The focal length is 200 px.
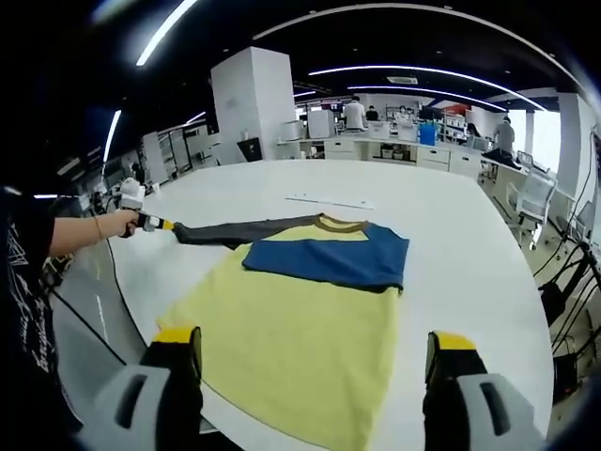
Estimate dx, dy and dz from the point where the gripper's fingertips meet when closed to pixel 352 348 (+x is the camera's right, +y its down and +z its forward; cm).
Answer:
(4.2, 8.1, 8.7)

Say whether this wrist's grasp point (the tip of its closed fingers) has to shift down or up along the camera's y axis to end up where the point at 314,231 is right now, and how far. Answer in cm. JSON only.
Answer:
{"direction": "up", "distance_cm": 7.1}

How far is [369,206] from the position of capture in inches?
21.28

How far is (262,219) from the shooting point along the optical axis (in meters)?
0.540

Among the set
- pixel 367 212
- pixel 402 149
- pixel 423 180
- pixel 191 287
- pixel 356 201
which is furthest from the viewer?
pixel 402 149

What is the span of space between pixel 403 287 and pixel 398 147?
461.2cm

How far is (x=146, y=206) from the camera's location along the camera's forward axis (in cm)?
98.6

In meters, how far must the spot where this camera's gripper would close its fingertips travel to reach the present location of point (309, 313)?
0.151

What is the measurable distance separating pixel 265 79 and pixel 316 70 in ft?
7.951

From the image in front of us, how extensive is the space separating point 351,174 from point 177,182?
147.3 centimetres

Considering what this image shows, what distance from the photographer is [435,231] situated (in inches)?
15.80

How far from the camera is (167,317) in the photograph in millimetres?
272

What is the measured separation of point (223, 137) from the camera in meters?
2.980

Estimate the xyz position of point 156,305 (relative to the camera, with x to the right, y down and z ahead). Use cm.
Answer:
(-31.5, 13.7, 29.7)

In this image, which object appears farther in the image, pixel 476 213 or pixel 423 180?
pixel 423 180

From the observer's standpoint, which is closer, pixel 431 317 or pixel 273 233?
pixel 431 317

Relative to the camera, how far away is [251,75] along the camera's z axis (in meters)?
2.179

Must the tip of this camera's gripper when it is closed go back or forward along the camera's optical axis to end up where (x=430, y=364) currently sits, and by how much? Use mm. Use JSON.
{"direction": "back", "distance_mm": 57}

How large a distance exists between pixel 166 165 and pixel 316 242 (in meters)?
6.500

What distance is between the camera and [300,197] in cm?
64.1

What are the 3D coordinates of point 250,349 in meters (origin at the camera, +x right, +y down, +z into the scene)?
(-0.080, 0.148, 0.227)

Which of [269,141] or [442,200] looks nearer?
[442,200]

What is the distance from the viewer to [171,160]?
4.670 metres

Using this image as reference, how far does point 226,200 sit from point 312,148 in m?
2.599

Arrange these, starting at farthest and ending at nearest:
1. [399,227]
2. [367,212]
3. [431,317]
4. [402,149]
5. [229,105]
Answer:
1. [402,149]
2. [229,105]
3. [367,212]
4. [399,227]
5. [431,317]

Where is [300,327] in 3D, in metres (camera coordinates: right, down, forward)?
(-0.012, 0.121, 0.251)

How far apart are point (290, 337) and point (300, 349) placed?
0.079 feet
